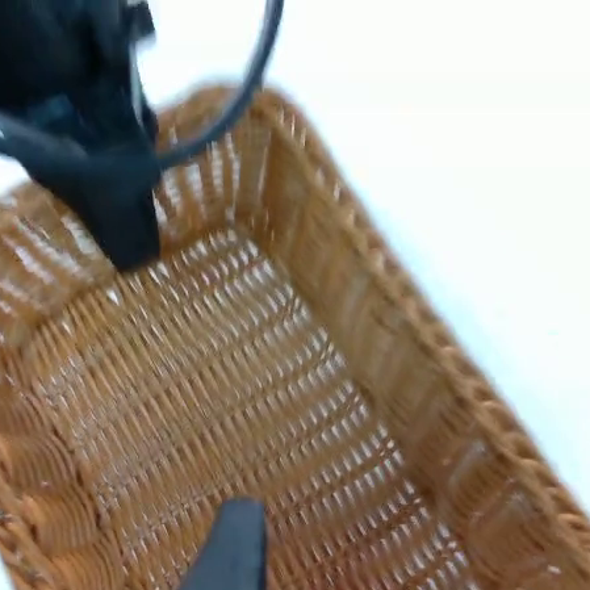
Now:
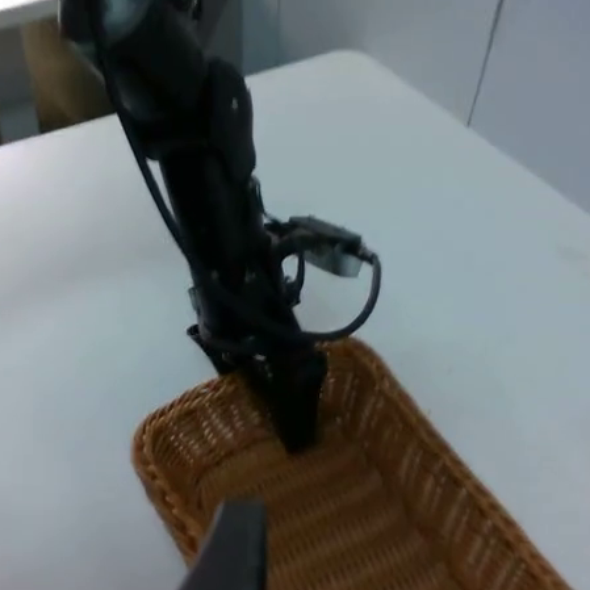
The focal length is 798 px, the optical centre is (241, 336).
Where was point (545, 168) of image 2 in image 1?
out of view
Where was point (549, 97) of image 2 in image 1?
out of view
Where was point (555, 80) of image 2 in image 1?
out of view
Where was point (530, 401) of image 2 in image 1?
out of view
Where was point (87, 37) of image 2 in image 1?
out of view
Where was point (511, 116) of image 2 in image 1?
out of view
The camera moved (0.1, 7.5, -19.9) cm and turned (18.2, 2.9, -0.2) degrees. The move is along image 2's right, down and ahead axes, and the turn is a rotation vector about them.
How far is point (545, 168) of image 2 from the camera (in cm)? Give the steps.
In image 1: out of view, so can't triangulate
Depth by eye ≈ 86.4 cm
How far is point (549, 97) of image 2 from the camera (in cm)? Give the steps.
In image 1: out of view, so can't triangulate
Depth by eye ≈ 83.2 cm
